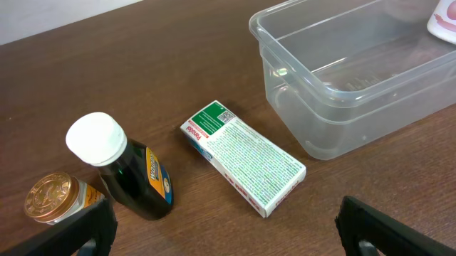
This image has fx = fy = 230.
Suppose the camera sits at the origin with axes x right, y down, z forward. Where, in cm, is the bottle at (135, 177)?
(-6.6, 3.5, 16.4)
